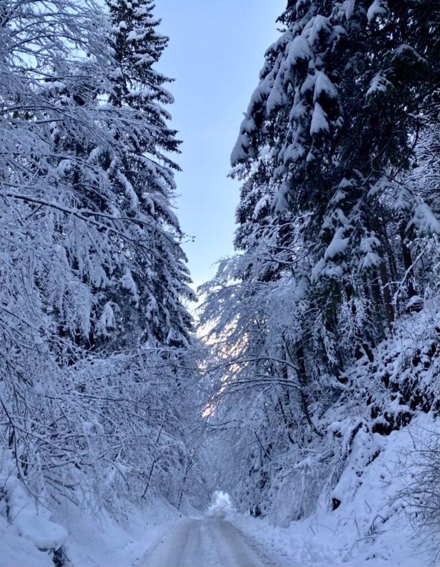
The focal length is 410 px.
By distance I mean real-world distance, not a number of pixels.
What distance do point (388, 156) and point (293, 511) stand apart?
28.3 ft

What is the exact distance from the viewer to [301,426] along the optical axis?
12.4 metres

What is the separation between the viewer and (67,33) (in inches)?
198

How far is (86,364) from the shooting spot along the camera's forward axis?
7695 millimetres

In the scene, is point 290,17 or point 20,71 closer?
point 20,71

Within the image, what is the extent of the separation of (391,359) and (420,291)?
4393 millimetres

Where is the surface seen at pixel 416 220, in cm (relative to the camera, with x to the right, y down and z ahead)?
(277, -89, 579)

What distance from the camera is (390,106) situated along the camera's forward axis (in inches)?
258

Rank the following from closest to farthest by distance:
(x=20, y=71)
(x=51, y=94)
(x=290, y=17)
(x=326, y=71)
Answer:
1. (x=20, y=71)
2. (x=51, y=94)
3. (x=326, y=71)
4. (x=290, y=17)

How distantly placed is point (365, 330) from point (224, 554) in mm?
6978

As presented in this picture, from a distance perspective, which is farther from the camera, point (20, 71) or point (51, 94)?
point (51, 94)

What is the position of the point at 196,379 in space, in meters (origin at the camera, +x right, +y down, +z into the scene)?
(-0.67, 2.74, 11.77)

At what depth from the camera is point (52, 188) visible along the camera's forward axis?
4.77 metres

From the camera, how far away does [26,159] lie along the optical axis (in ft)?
16.6

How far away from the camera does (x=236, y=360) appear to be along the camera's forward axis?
11820mm

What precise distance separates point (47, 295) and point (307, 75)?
5488 millimetres

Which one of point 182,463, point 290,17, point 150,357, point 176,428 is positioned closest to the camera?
point 290,17

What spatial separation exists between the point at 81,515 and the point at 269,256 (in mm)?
7801

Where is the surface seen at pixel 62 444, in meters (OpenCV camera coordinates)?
(-2.50, 2.55, 6.50)

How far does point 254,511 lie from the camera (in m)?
15.9

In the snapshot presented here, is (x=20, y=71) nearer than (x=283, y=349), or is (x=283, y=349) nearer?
(x=20, y=71)

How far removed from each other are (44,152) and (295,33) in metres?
5.25

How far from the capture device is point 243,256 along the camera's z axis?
40.1 feet
